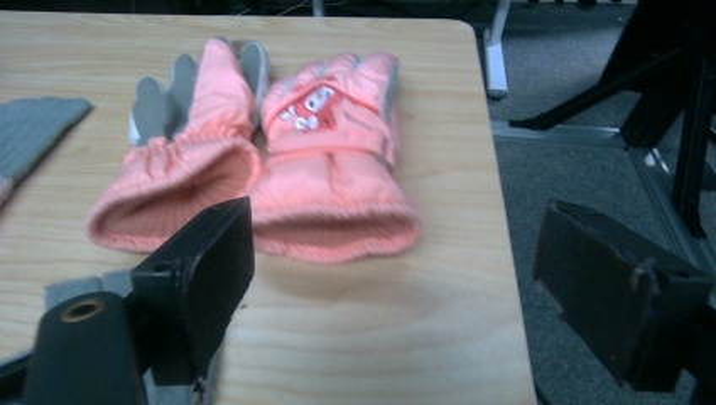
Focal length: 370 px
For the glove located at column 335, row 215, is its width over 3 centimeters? Yes.
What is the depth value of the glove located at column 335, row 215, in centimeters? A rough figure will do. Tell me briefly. The camera sees the glove located at column 335, row 215 at a depth of 18 centimeters.
